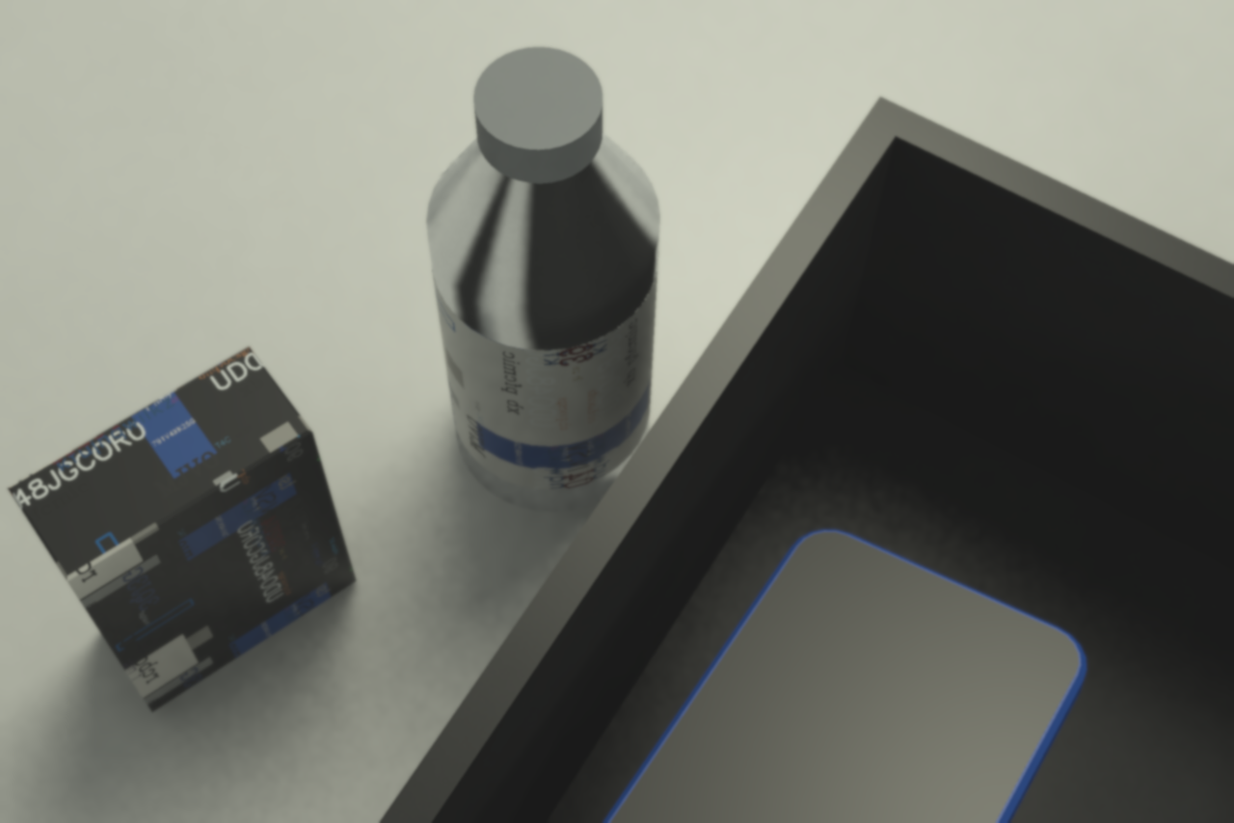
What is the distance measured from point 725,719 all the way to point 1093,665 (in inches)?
5.87

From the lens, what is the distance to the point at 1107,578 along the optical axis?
0.528 m

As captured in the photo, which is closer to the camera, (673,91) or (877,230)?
(877,230)

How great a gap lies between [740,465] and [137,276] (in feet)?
0.707

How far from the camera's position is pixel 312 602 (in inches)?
20.48

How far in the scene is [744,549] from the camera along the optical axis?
0.532 m

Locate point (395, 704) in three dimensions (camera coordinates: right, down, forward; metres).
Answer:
(-0.063, 0.083, 0.511)

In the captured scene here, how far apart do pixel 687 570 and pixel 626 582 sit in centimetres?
6.9

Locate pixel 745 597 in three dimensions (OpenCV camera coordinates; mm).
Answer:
(38, 54, 524)

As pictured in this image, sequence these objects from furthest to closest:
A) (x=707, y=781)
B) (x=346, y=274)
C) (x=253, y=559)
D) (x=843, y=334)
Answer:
(x=346, y=274)
(x=843, y=334)
(x=253, y=559)
(x=707, y=781)

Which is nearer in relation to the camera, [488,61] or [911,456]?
[911,456]

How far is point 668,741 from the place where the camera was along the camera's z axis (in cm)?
41.4

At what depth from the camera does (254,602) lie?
49.7 cm

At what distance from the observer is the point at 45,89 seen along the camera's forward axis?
61.5 centimetres

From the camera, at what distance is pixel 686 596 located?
51.7cm

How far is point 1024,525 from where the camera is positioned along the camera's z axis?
53.6 cm

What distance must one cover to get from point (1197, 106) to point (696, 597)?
25.5cm
